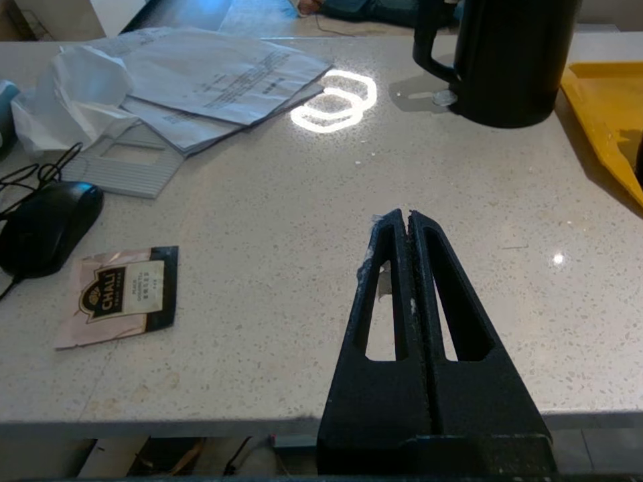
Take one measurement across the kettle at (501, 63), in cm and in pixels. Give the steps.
True size ≈ 16.5 cm
Edges: (418, 63), (564, 63)
Size in pixels = 564 − 418 = 146 px
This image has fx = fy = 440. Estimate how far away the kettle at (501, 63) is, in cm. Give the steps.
Depth = focal length × true size ÷ size in pixels = 440 × 16.5 ÷ 146 = 49.7 cm
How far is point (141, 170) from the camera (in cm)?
46.8
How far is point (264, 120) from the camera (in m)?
0.537
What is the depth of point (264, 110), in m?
0.540
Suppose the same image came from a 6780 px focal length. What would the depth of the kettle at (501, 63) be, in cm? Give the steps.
Depth = focal length × true size ÷ size in pixels = 6780 × 16.5 ÷ 146 = 766.2 cm
